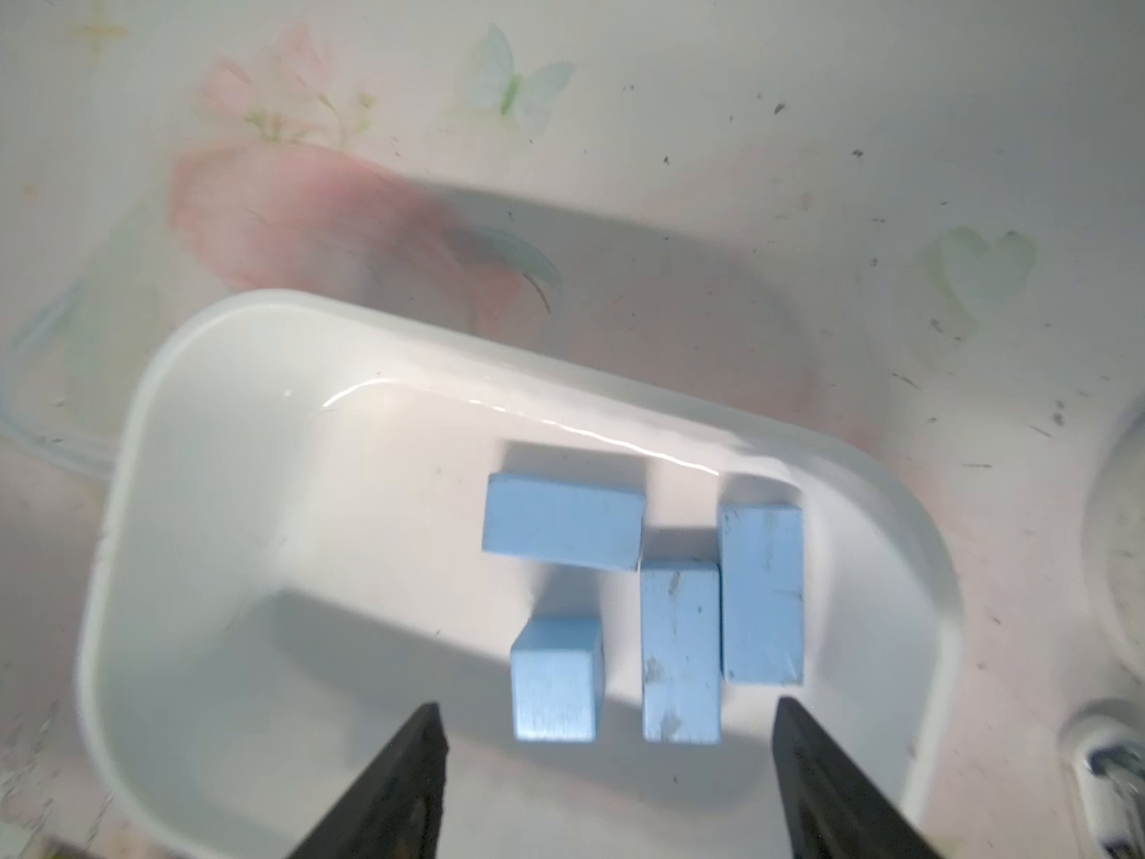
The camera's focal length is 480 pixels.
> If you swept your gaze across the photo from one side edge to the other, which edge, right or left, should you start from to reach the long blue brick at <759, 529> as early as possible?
right
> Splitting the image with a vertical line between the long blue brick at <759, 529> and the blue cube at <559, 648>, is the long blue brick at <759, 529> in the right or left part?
right
